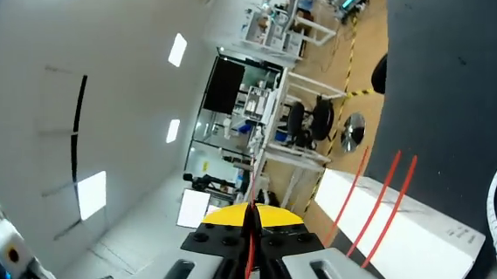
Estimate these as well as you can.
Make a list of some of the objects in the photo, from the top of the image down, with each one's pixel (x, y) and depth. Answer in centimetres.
- black monitor: [225, 80], 204.5 cm
- black office chair: [305, 127], 269.7 cm
- white workbench: [300, 158], 202.0 cm

